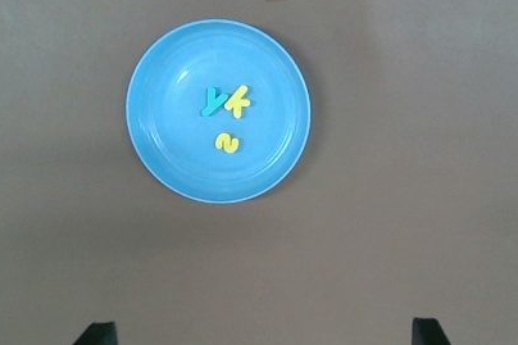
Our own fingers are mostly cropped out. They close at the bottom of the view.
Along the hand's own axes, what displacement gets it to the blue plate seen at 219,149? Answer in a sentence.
Measured from the fingertips in the gripper frame, the blue plate seen at 219,149 lies 7.9cm to the left, 1.9cm up and 39.4cm forward.

